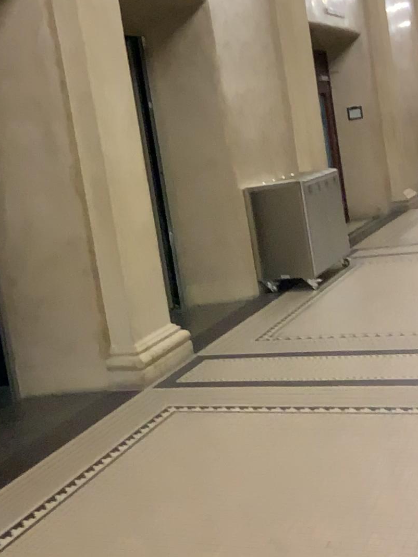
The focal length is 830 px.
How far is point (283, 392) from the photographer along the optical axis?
4747mm

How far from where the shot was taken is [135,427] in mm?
4515

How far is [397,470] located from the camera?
3497 millimetres

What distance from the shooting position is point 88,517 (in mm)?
3482

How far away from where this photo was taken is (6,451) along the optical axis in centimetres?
446

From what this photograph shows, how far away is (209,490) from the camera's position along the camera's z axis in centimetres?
359

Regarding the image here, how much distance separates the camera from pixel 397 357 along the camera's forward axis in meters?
4.91
